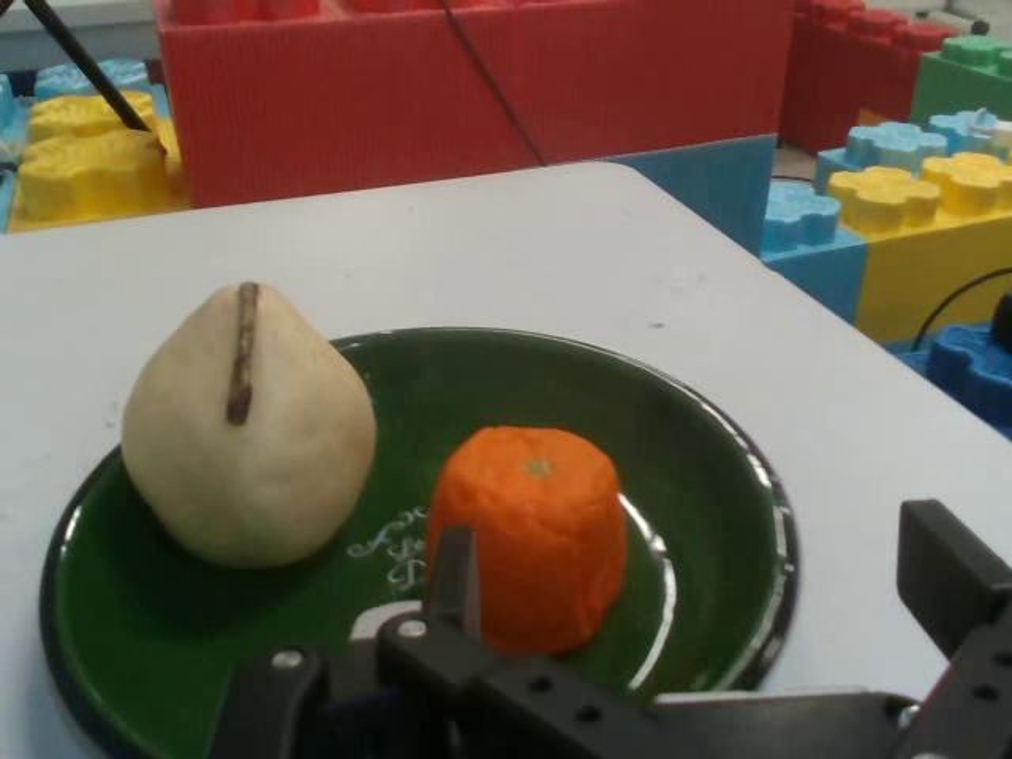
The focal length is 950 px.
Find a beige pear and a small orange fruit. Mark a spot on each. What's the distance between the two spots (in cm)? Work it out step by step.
Beige pear: at (250, 422), depth ≈ 27.4 cm
Small orange fruit: at (535, 490), depth ≈ 27.2 cm
Offset in the image plane ≈ 8.4 cm
Depth offset = 27.4 - 27.2 = 0.2 cm
Total distance = √(offset in the image plane² + depth offset²) = √(8.4² + 0.2²) = 8.4 cm
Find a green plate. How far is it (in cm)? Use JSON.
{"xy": [146, 623], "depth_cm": 28.6}
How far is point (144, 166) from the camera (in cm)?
83.5
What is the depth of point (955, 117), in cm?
145.2
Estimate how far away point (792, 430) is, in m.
0.392
